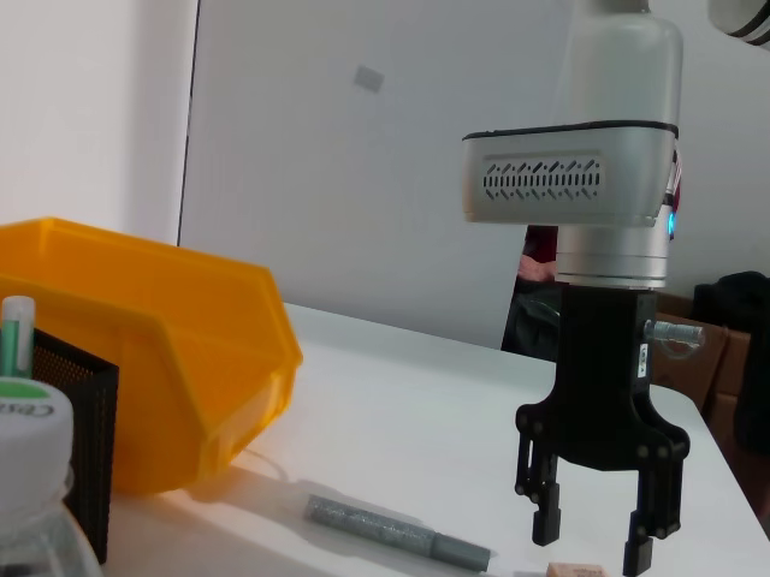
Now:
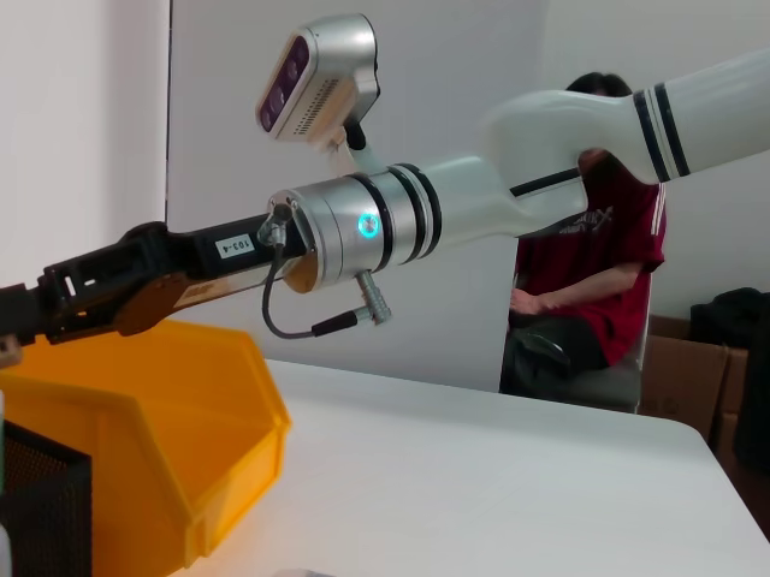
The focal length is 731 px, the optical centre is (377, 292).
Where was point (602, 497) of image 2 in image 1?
hidden
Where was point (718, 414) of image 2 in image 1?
[713, 393]
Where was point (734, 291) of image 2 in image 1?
[739, 274]
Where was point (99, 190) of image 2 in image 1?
[125, 120]
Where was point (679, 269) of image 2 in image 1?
[687, 248]
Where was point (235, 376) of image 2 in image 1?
[251, 309]
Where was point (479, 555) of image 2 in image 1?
[473, 495]
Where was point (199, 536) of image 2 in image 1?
[212, 453]
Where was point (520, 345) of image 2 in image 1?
[522, 310]
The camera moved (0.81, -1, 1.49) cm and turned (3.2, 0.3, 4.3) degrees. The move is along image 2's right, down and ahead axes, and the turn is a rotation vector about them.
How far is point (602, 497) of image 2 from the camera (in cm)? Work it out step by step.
In image 1: hidden, so can't triangulate
Estimated depth ~ 58.3 cm
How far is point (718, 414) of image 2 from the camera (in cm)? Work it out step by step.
In image 1: (713, 393)
Lens distortion: small
Without the rotation = (713, 393) rotated by (-3.2, -0.3, -4.3) degrees = (719, 409)
Disparity in y = 409 - 414 = -5 px, too small to triangulate
Estimated depth ~ 270.6 cm
